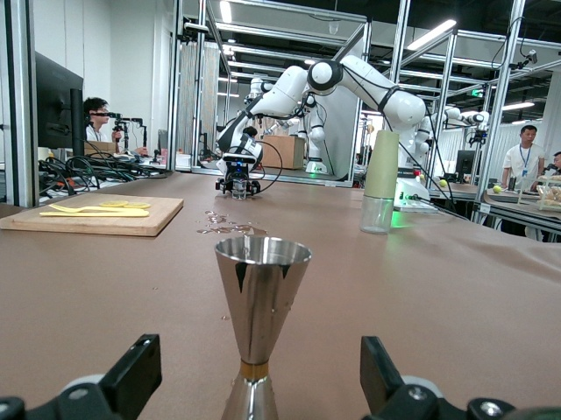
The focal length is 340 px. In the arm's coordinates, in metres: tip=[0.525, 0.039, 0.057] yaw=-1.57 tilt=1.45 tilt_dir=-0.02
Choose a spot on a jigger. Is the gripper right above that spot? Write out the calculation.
Jigger: pixel (261, 267)
Going straight down, the gripper lands at: (262, 341)
Offset right in the picture ≈ -0.002 m
Offset up in the picture ≈ -0.009 m, after correcting for the viewing angle (in raw pixels, the point is above the landing spot)
Picture right, in the arm's axes = (cos(yaw), sin(yaw)) = (cos(-1.57), sin(-1.57)) = (0.001, -1.000)
Picture up, in the arm's axes = (-sin(yaw), cos(yaw)) = (1.000, 0.001)
Move = offset right × picture right + offset up × picture up = -0.002 × (0.001, -1.000) + (-0.009) × (1.000, 0.001) = (-0.009, 0.002) m
New position = tip + move = (0.525, 0.039) + (-0.009, 0.002) = (0.516, 0.041) m
Length of the move = √((-0.009)² + 0.002²) = 0.009 m
Lined up (within 0.02 m)? 0.009 < 0.02, so yes
